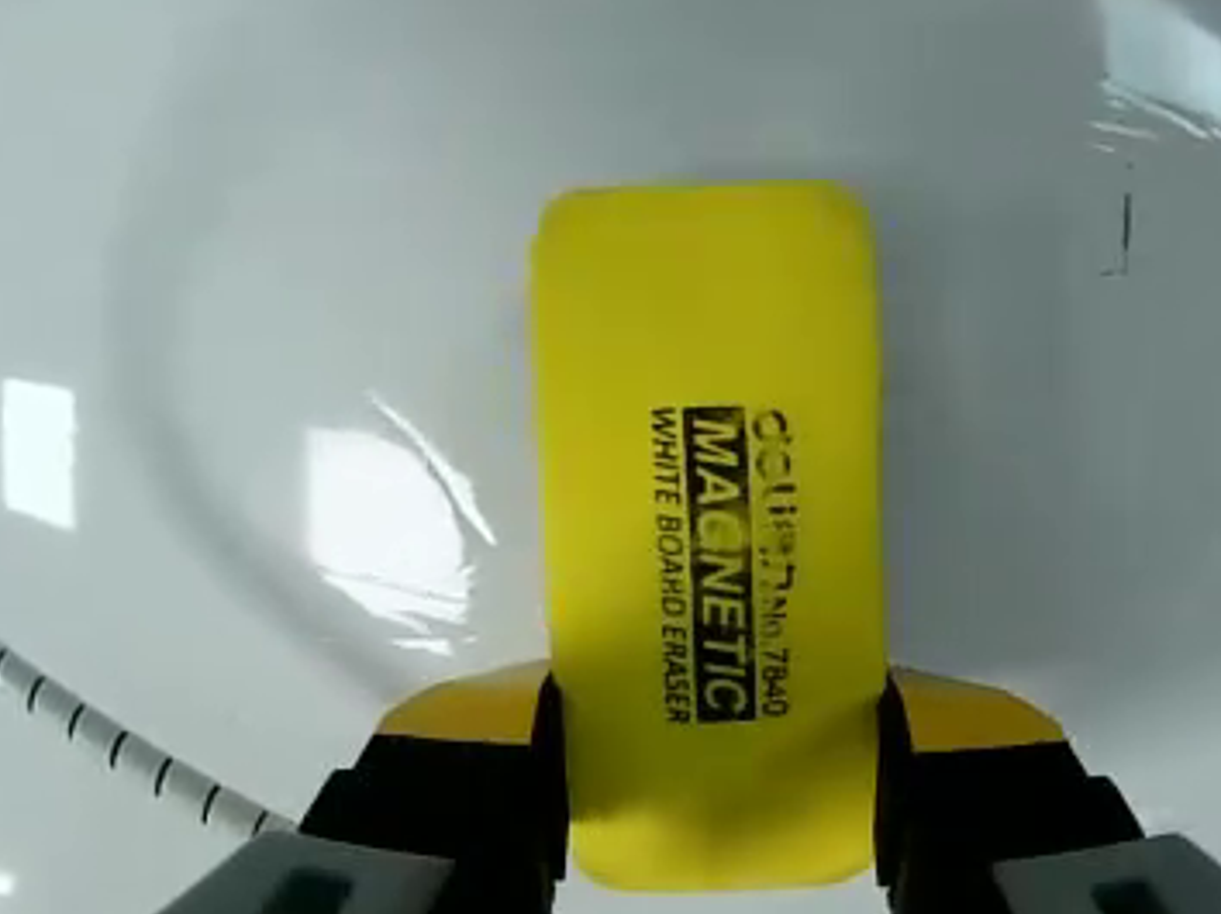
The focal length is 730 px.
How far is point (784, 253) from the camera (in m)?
0.093
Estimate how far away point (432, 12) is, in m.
0.132
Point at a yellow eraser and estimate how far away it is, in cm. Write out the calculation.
Pixel: (708, 319)
Endpoints: (545, 542), (876, 532)
Span in the image = sqrt((876 - 545)^2 + (542 - 532)^2) = 331 px
Actual span ≈ 4.3 cm
Depth = focal length * actual span / span in the image = 730 * 4.3 / 331 = 9.5 cm
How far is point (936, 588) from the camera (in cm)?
12.8
